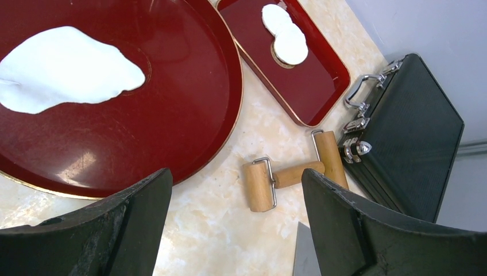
<question>Left or right of the gripper: the black case near (398, 143)? Reply in plain English.</question>
<answer>Right, judging by the image.</answer>
<question>Along the approach axis only, how far from the fingertips to the round red plate near (80, 149)? Roughly is fine. Reply in plain English.</question>
<answer>Something like 0.08 m.</answer>
<question>Left or right of the claw is the dough near (63, 68)? Reply in plain English.</question>
<answer>Left, no doubt.</answer>
<question>Left or right: where is the small wooden roller near (264, 180) relative to the jaws? Reply in plain English.</question>
<answer>My answer: right.</answer>
